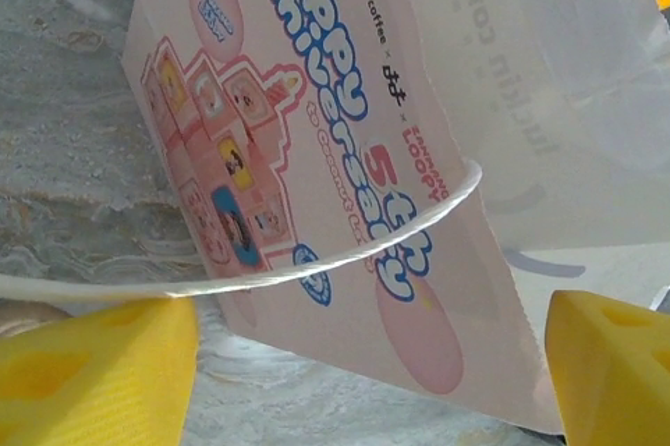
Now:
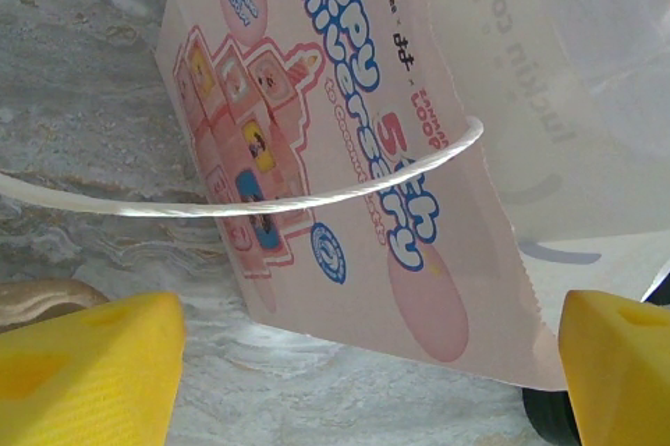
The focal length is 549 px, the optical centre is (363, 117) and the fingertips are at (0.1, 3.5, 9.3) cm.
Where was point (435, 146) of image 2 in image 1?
[428, 185]
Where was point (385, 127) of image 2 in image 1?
[373, 158]
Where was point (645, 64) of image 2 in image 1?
[630, 81]
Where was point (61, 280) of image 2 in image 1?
[29, 305]
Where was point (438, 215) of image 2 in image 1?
[430, 250]
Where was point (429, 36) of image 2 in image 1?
[423, 74]
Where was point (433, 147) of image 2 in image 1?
[427, 185]
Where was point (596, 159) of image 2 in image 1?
[581, 173]
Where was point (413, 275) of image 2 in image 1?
[403, 305]
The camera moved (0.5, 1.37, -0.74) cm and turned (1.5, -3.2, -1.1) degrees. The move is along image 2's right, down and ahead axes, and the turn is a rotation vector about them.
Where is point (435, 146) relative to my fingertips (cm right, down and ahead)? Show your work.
In image 1: (428, 185)
Lens distortion: small
Corrected for the turn = (428, 185) rotated by (-1.5, 3.2, 1.1) degrees = (458, 202)
Disparity in y = 202 - 146 = 56 px
Pixels from centre = 202 - 117 = 85 px
Depth = (focal length * move down - pixels from centre * move ahead) / disparity = (549 * 1.37 - 85 * (-0.74)) / 56 = (752.13 - (-62.9)) / 56 = 815.03 / 56 = 14.6 cm
Right of the camera = (x - centre x) * depth / focal length = (435 - 363) * 14.6 / 549 = 1.9 cm
Down from the camera = (y - centre y) * depth / focal length = (146 - 117) * 14.6 / 549 = 0.8 cm
From the fingertips = (right, down, depth) - fingertips = (1.9, 0.8, 14.6) - (0.1, 3.5, 9.3) = (1.8, -2.7, 5.3) cm
Between the fingers? no
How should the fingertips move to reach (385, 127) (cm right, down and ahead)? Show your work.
In image 1: (373, 158)
Lens distortion: small
Corrected for the turn = (373, 158) rotated by (-1.5, 3.2, 1.1) degrees = (403, 173)
Disparity in y = 173 - 127 = 46 px
Pixels from centre = 173 - 117 = 56 px
Depth = (focal length * move down - pixels from centre * move ahead) / disparity = (549 * 1.37 - 56 * (-0.74)) / 46 = (752.13 - (-41.44)) / 46 = 793.57 / 46 = 17.3 cm
Right of the camera = (x - centre x) * depth / focal length = (385 - 363) * 17.3 / 549 = 0.7 cm
Down from the camera = (y - centre y) * depth / focal length = (127 - 117) * 17.3 / 549 = 0.3 cm
From the fingertips = (right, down, depth) - fingertips = (0.7, 0.3, 17.3) - (0.1, 3.5, 9.3) = (0.6, -3.2, 8.0) cm
Between the fingers? no
